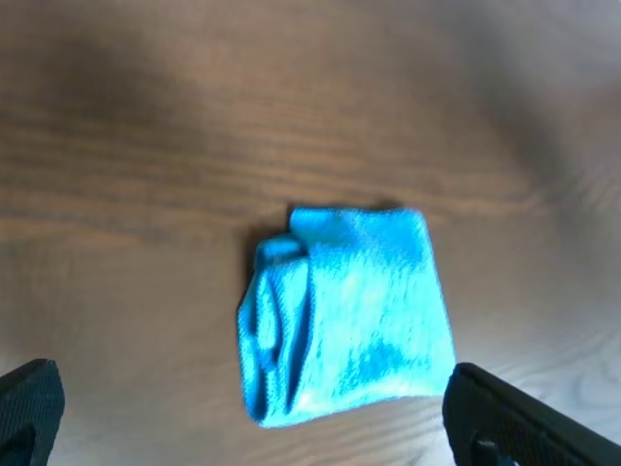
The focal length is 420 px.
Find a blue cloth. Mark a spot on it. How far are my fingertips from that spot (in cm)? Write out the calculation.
Where the fingertips would meet: pixel (244, 382), depth ≈ 9.5 cm
Blue cloth: pixel (344, 328), depth ≈ 26.3 cm
Forward = object depth − fingertip depth = 26.3 − 9.5 = 16.8 cm
Right of the fingertips ≈ 6.1 cm
Down from the fingertips ≈ 2.5 cm
Distance = √(forward² + right² + down²) = √(16.8² + 6.1² + 2.5²) = 18.0 cm
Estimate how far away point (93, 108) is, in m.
0.238
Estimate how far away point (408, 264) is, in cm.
28.5
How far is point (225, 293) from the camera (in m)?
0.262
